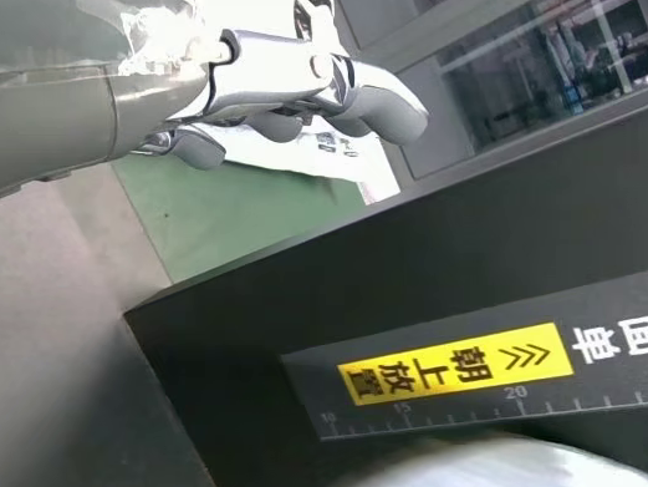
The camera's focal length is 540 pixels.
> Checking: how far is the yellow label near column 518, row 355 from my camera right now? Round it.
7 in.
